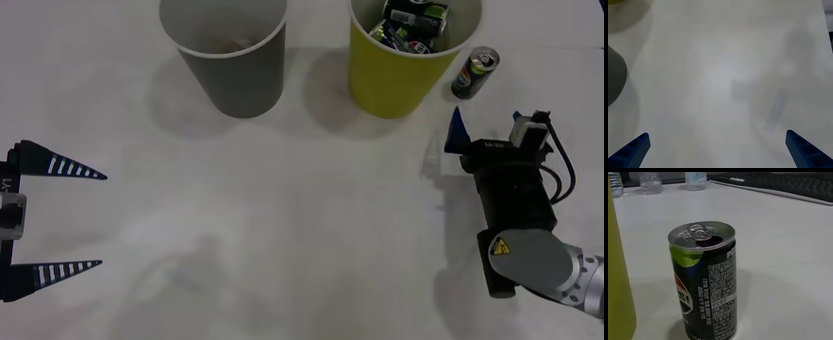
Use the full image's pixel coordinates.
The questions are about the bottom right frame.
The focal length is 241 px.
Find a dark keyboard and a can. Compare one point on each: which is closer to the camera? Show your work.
Dark keyboard: at (786, 185), depth ≈ 62.5 cm
Can: at (703, 285), depth ≈ 18.4 cm
Depths: 18.4 < 62.5
Closer to the camera: can
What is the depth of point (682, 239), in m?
0.183
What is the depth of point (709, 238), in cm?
18.3
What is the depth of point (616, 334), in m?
0.214
